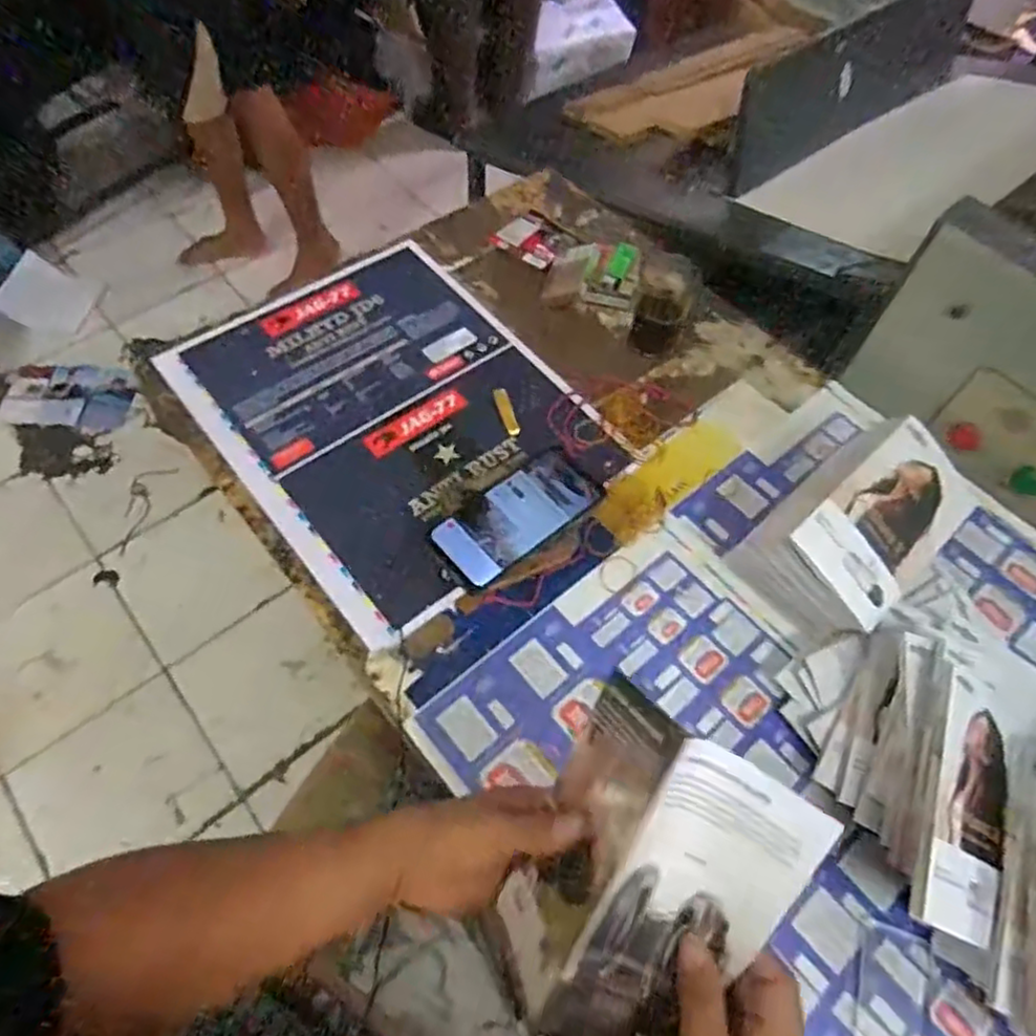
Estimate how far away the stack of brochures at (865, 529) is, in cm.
60.4
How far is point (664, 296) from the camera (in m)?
0.72
